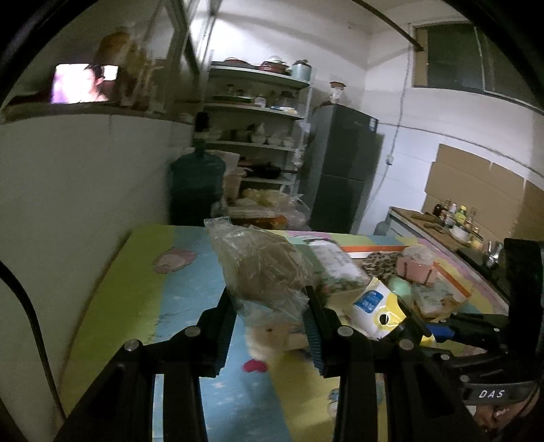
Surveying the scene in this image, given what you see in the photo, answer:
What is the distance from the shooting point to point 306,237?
19.55 inches

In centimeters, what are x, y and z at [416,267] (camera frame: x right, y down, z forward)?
(28.4, 5.8, 32.9)

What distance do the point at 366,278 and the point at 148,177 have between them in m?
0.623

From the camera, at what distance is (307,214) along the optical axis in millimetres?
1182

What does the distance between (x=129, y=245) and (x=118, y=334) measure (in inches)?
8.61

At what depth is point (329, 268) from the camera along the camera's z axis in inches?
11.13

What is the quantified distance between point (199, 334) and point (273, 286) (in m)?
0.037

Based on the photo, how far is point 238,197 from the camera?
5.373 feet

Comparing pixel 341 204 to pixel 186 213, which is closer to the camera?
pixel 186 213

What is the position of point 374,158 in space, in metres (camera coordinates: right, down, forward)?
(1.157, -0.869, 1.991)

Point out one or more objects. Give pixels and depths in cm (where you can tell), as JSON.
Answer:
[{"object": "dark water jug", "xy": [197, 183]}, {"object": "dark fridge", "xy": [343, 169], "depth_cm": 192.1}, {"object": "colourful mat", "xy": [146, 299], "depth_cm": 24.7}, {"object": "pale fluffy toy", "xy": [268, 340]}, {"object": "clear plastic bag", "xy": [261, 268]}]

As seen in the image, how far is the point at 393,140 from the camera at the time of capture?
1.734 m

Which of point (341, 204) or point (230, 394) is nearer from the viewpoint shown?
point (230, 394)

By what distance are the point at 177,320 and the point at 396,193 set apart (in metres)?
2.162

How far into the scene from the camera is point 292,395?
16.7 centimetres

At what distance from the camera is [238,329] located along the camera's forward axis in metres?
0.237

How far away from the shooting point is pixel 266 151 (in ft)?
6.699

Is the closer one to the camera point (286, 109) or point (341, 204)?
point (286, 109)
